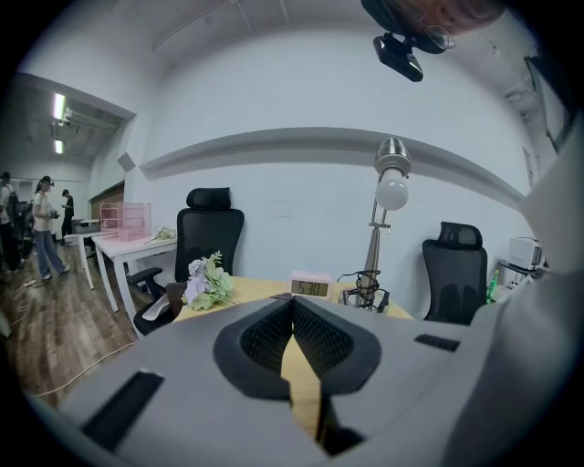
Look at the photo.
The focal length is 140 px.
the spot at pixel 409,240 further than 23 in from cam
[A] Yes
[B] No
[A] Yes
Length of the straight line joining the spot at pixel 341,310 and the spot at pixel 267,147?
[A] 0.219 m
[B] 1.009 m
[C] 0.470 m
[B] 1.009 m
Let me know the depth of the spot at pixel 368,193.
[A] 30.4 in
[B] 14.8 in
[A] 30.4 in
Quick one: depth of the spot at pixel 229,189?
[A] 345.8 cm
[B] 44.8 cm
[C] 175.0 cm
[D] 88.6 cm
[D] 88.6 cm
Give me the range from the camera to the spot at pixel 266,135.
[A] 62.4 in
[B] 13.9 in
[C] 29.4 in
[C] 29.4 in
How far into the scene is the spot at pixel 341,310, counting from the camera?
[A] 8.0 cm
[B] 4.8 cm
[A] 8.0 cm
